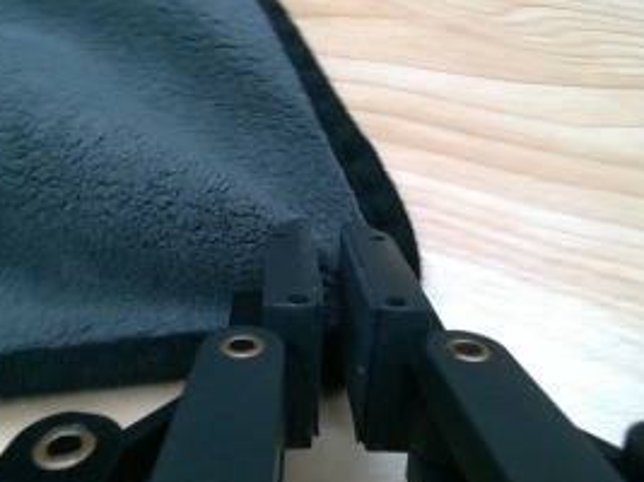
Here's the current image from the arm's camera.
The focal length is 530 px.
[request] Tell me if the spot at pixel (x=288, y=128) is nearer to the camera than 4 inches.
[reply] No.
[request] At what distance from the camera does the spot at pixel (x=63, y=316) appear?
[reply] Around 3.7 inches.
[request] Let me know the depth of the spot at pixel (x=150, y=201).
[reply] Around 4.0 inches.
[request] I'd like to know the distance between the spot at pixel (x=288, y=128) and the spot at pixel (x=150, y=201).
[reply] Around 1.6 inches.
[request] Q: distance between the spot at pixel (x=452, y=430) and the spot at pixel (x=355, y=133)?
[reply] Around 3.3 inches.
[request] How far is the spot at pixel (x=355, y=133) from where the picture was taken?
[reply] Around 5.2 inches.
